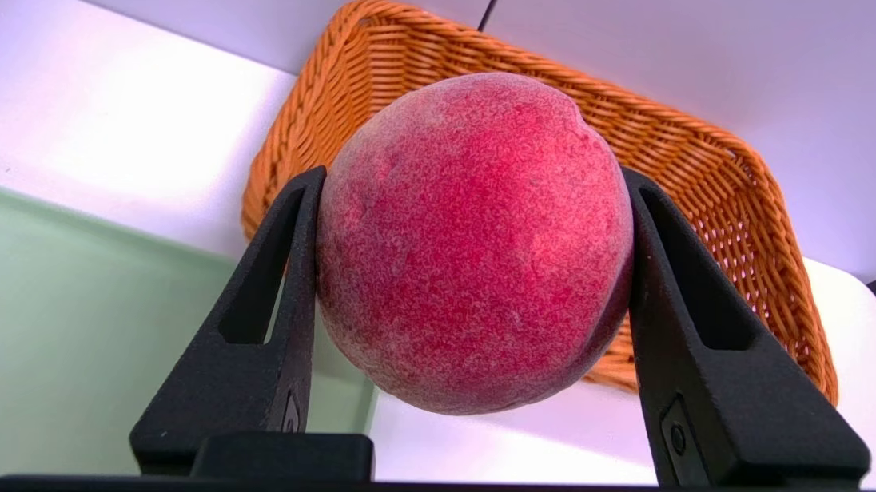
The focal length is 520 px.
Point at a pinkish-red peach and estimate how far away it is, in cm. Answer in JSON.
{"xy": [476, 209], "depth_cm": 9.1}
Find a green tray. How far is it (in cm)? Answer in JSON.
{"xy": [57, 303], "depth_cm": 24.8}
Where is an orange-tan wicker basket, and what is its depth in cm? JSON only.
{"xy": [392, 49], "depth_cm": 32.6}
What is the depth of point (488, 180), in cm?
9.2
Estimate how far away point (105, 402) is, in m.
0.231
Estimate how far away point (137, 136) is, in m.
0.319
